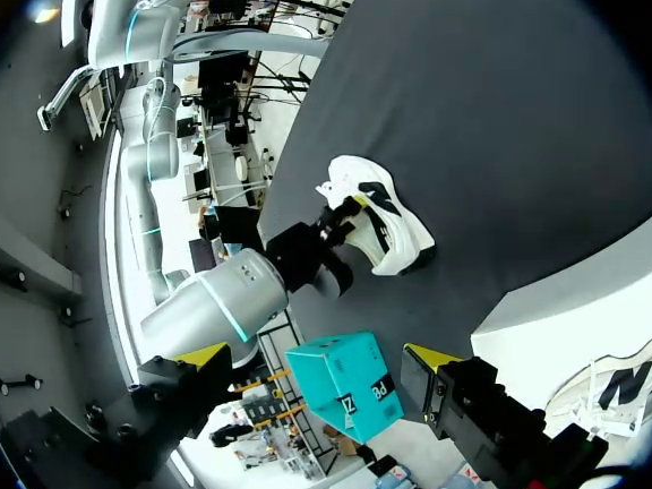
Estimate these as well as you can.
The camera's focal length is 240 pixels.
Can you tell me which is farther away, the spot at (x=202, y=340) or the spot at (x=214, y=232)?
the spot at (x=214, y=232)
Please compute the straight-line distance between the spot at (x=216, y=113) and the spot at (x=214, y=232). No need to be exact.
approx. 2.0 m
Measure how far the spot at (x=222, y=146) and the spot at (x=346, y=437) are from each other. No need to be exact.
approx. 5.1 m
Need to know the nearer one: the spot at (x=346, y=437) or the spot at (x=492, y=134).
the spot at (x=492, y=134)
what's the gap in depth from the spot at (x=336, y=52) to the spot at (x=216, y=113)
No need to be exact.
approx. 2.5 m
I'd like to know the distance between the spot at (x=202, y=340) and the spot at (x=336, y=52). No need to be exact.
approx. 0.6 m
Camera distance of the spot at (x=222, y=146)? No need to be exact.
approx. 3.8 m
